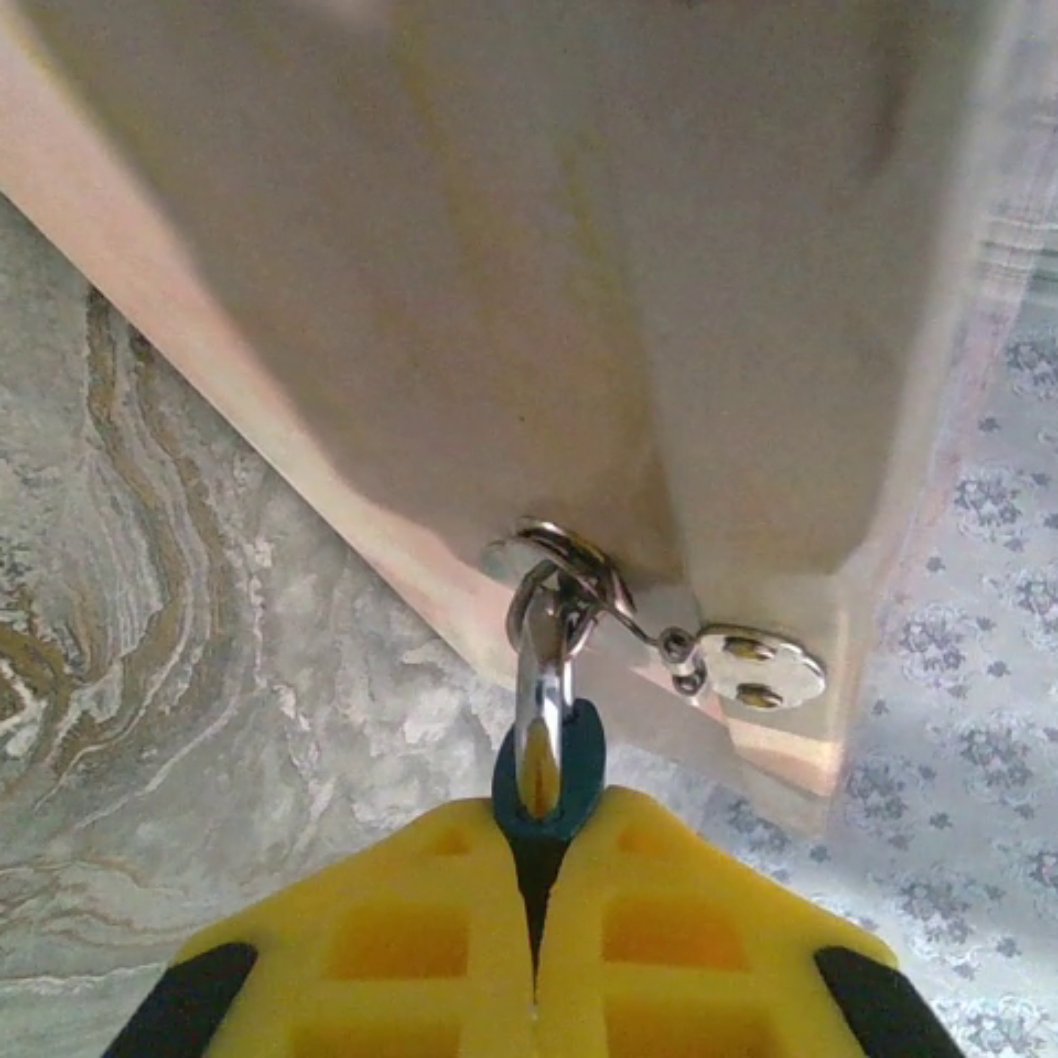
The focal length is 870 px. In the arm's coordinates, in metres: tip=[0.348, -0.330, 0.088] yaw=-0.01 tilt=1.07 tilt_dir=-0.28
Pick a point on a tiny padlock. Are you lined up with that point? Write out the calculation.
Tiny padlock: pixel (547, 776)
Where the gripper would land if it went straight down: (113, 635)
Offset right in the image: about 0.000 m
Offset up in the image: about 0.016 m (measured in the arm's xy plane; from this camera angle, the point appears below the landing spot)
Image right, in the arm's axes = (cos(yaw), sin(yaw)) = (cos(-0.01), sin(-0.01)) = (1.000, -0.010)
Image up, in the arm's axes = (-sin(yaw), cos(yaw)) = (0.010, 1.000)
Move = offset right * image right + offset up * image up = 0.000 * (1.000, -0.010) + 0.016 * (0.010, 1.000) = (0.000, 0.016) m
New position = tip + move = (0.348, -0.330) + (0.000, 0.016) = (0.348, -0.314) m
Length of the move = sqrt(0.000^2 + 0.016^2) = 0.016 m
Lined up (within 0.02 m)? 0.016 < 0.02, so yes
